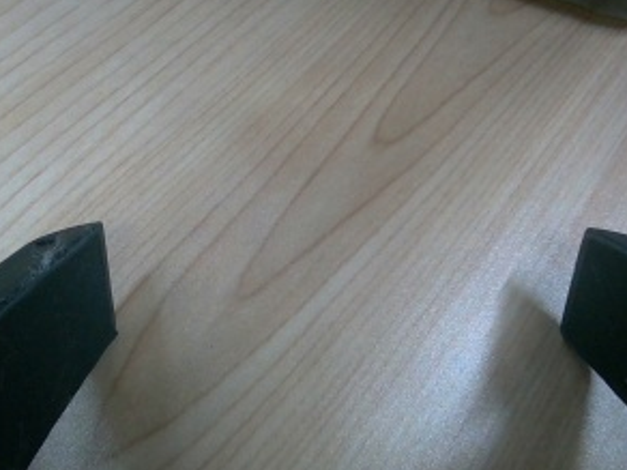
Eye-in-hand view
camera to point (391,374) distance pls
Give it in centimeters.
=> about 9.4 cm
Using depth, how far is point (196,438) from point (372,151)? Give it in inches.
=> about 2.9 in
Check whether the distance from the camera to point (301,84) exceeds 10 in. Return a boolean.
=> false
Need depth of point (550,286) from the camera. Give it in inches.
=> about 4.1 in
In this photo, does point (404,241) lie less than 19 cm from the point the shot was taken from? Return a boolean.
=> true
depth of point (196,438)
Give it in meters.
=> about 0.087 m
